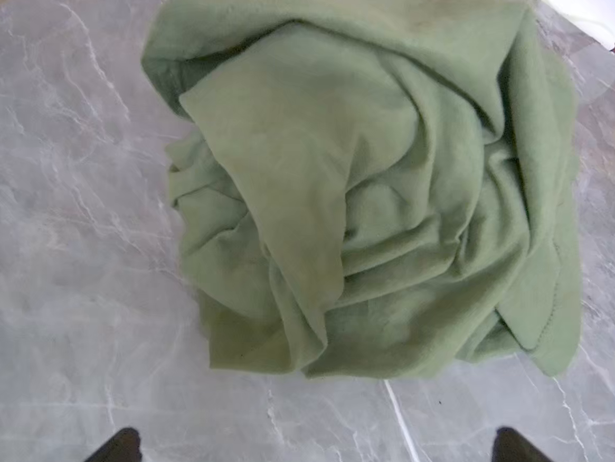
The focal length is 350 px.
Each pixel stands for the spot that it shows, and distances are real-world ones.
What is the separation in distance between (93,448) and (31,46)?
0.21 m

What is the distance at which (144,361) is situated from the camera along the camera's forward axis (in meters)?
0.17

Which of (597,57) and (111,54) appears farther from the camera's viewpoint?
(597,57)

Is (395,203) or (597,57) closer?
(395,203)

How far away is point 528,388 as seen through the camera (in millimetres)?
220

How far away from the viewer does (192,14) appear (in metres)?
0.13

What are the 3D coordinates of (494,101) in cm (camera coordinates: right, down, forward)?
(7.1, -4.6, 13.6)

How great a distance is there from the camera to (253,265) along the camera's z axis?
0.16 metres

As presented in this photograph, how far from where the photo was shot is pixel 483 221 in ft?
0.51

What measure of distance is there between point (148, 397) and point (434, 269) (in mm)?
148

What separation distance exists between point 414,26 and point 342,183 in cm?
5.5

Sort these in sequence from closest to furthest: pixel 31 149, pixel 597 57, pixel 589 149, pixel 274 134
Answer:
pixel 274 134
pixel 31 149
pixel 589 149
pixel 597 57

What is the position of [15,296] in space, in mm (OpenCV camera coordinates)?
(-139, 30, 171)

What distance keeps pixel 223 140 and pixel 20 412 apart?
146 millimetres

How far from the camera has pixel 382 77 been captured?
0.456ft

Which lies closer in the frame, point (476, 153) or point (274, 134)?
point (274, 134)

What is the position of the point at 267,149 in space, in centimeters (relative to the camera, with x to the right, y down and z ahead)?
(-1.3, -2.6, 12.4)

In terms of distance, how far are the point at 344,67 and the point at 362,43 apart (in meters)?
0.01

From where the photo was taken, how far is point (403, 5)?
0.14 meters

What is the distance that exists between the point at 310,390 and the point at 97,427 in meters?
0.10

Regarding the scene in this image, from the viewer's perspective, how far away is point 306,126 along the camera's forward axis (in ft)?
0.41

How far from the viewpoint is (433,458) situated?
0.19 m

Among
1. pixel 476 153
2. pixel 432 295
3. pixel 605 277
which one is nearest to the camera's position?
pixel 476 153
